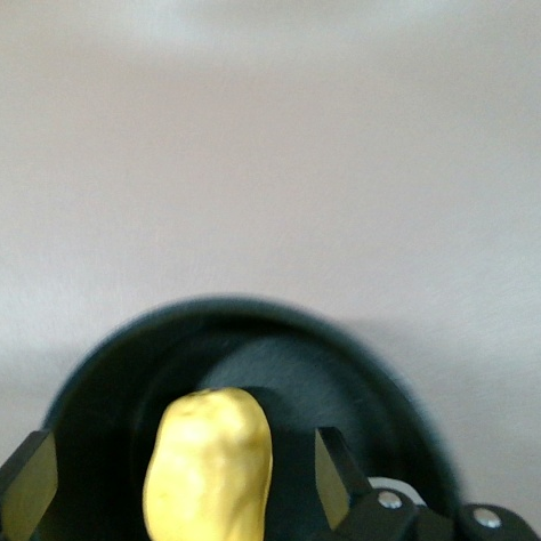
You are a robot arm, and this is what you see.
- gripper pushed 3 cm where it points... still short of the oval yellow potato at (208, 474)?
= no
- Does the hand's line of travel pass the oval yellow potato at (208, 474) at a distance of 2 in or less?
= yes
